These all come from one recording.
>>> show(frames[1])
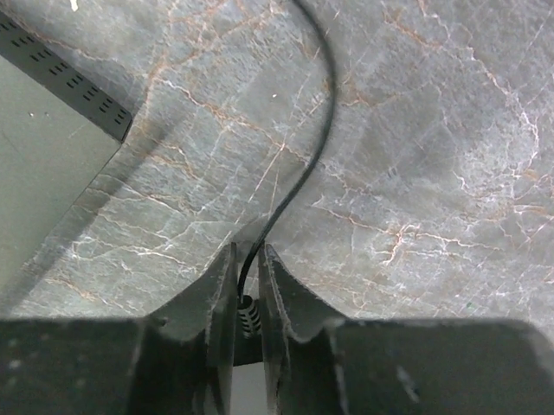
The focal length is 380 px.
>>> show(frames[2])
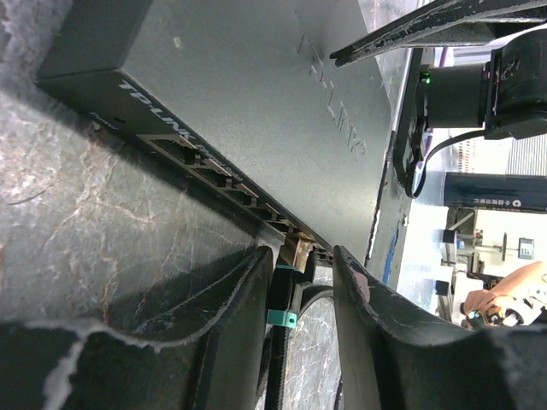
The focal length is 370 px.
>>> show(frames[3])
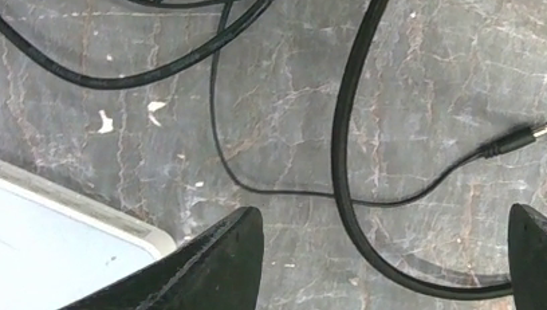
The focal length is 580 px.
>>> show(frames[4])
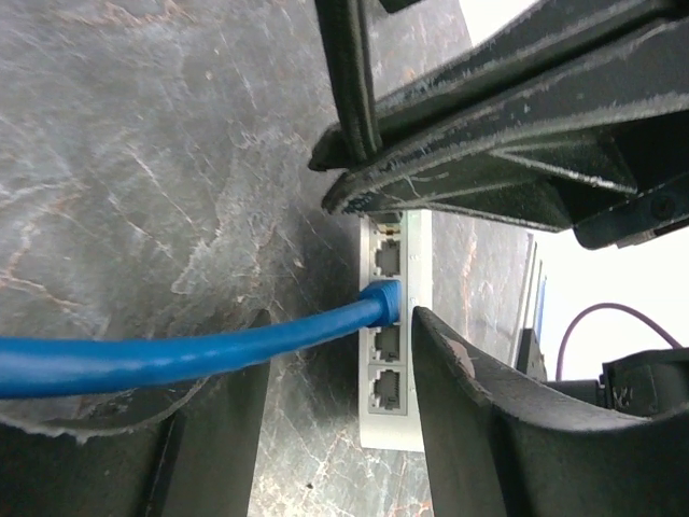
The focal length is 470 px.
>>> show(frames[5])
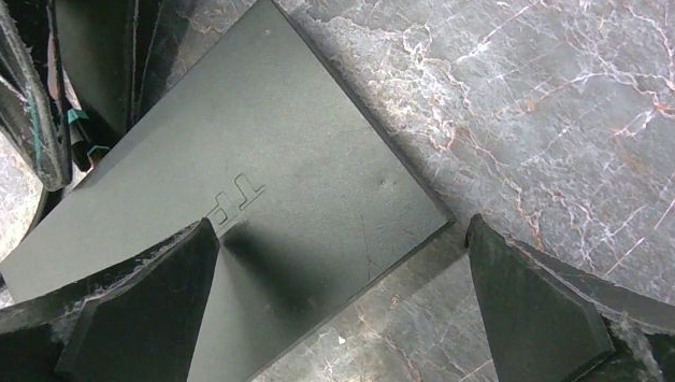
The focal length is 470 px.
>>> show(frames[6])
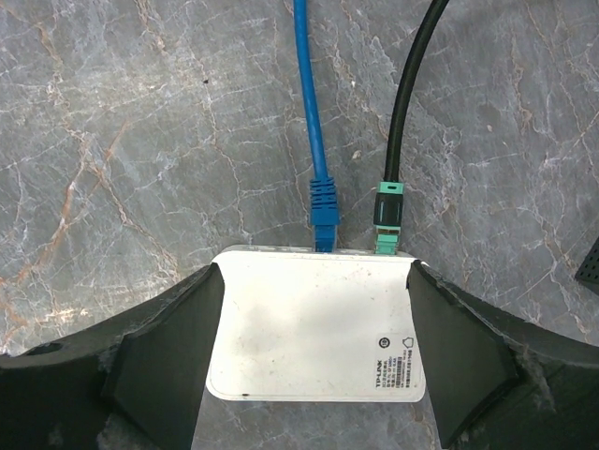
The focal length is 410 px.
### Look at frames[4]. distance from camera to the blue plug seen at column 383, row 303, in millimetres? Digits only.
146

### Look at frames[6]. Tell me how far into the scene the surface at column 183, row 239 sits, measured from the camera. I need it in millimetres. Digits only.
203

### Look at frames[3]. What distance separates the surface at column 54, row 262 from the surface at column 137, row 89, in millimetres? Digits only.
86

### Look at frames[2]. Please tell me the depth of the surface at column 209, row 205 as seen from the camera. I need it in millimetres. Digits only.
122

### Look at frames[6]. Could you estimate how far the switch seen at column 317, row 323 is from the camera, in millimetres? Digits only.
184

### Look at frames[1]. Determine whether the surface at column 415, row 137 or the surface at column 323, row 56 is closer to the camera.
surface at column 323, row 56

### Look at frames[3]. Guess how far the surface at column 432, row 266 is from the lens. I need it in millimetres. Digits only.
285

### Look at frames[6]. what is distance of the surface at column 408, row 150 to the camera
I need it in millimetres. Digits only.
209

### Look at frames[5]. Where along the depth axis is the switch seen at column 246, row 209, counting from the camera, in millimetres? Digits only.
156

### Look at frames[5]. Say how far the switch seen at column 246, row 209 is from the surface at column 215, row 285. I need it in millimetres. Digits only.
28

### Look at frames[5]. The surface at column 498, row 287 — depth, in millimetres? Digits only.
123

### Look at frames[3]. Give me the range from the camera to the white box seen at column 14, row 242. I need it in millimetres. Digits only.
286

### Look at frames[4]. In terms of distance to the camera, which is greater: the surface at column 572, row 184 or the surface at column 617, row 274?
surface at column 617, row 274

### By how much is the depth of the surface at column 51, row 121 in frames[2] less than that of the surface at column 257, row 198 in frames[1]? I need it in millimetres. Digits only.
64

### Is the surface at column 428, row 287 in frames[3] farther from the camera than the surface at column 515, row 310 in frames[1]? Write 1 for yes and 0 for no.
1

